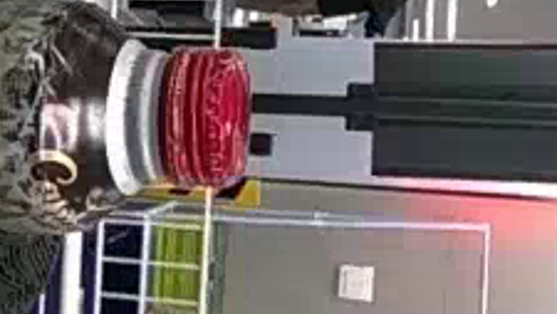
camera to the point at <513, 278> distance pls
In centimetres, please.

about 196.0 centimetres

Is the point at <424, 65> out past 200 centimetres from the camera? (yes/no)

no

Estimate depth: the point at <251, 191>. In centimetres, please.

about 203.8 centimetres

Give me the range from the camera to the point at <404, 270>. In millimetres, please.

about 1929 millimetres

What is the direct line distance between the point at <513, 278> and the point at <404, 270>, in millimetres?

about 391 millimetres

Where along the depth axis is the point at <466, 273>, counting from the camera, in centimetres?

about 190.1 centimetres

